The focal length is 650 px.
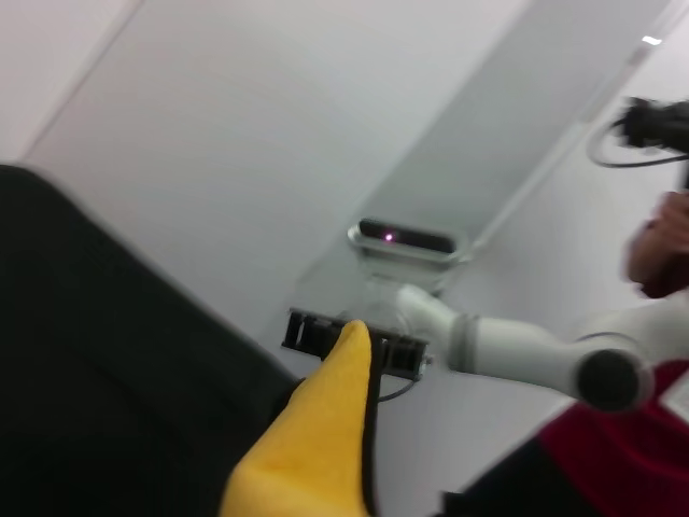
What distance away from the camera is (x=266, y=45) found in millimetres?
832

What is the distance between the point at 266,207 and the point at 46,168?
280 mm

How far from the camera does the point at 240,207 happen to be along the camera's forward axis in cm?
88.4

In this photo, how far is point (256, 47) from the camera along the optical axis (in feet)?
2.725

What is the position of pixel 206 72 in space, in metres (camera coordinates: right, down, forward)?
(-0.165, -0.238, 0.830)

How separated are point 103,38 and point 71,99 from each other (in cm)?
8.5

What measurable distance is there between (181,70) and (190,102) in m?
0.040

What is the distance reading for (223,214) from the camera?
0.882 meters

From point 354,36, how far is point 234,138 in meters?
0.204

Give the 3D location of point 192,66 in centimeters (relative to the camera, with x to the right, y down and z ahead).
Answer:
(-18.1, -24.4, 82.5)

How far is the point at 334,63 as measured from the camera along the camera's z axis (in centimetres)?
85.3

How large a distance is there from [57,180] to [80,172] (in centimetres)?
2.9

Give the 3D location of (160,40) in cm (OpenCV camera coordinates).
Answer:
(-21.7, -27.2, 81.2)

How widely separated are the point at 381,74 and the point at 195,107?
0.810 feet

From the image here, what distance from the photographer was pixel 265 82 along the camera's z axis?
844mm

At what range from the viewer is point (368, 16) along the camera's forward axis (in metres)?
0.844

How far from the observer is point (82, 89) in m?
0.817

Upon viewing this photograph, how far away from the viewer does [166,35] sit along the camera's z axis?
81.1cm
